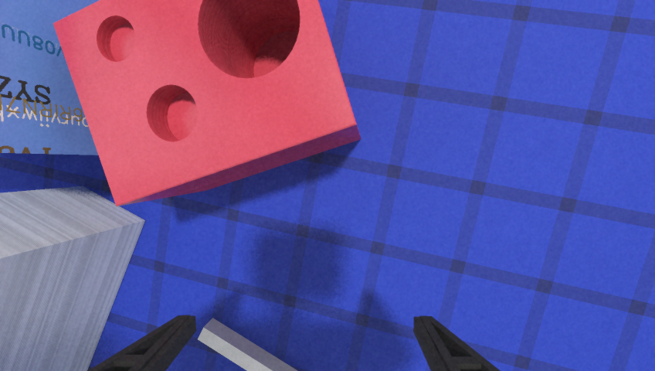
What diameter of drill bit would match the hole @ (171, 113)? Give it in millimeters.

about 22 mm

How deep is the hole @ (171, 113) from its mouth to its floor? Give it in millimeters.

about 12 mm

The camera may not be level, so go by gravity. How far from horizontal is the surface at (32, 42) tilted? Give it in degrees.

about 90°

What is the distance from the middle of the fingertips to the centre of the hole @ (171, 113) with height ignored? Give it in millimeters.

about 92 mm

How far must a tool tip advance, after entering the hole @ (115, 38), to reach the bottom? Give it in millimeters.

about 6 mm

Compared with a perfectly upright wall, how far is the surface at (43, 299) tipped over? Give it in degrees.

about 0°

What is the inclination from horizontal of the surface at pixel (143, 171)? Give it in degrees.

about 0°

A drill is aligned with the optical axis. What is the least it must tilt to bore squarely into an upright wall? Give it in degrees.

about 80°

